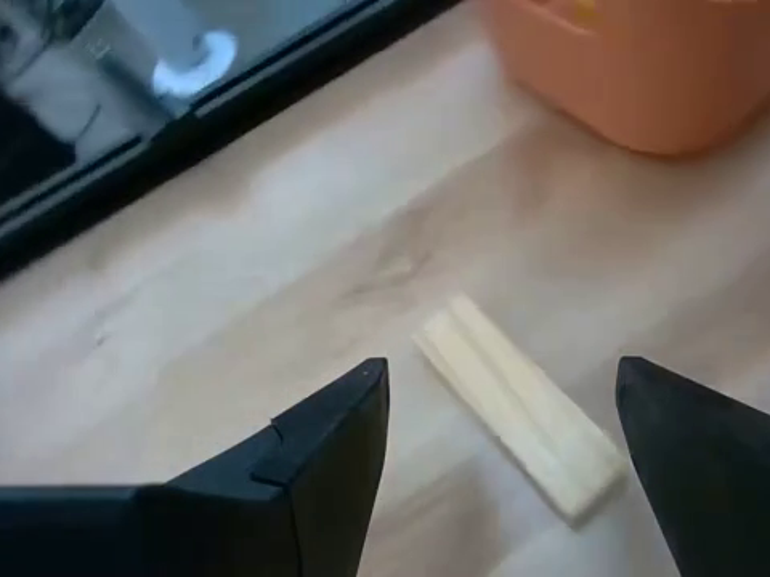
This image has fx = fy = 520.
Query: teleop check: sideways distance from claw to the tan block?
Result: Right by 1.1 centimetres.
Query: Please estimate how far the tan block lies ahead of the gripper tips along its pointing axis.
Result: 4.3 centimetres.
